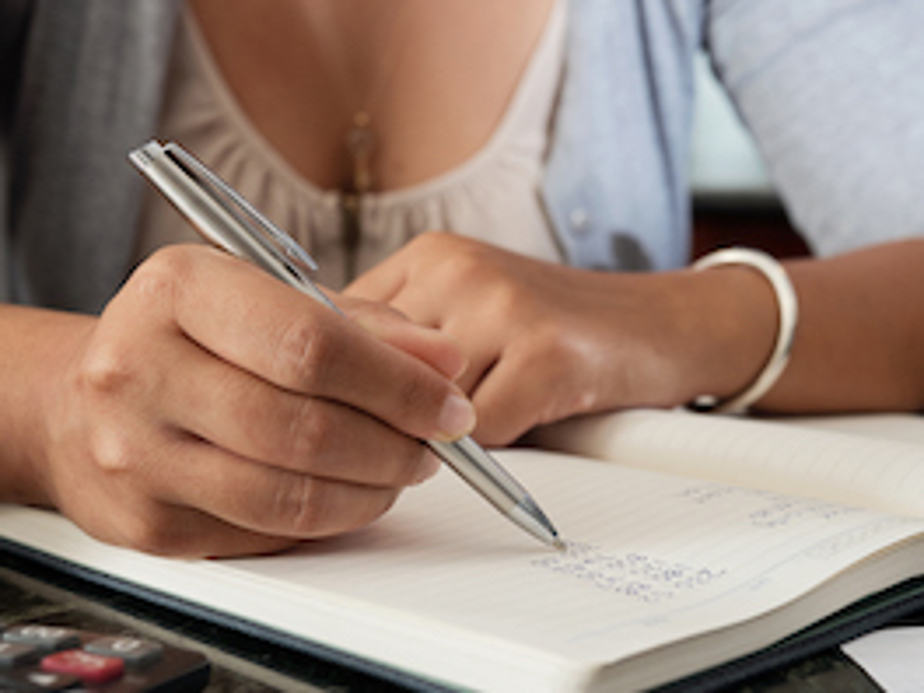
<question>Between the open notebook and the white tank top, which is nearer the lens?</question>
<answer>the open notebook</answer>
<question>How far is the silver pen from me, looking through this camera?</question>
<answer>403 millimetres</answer>
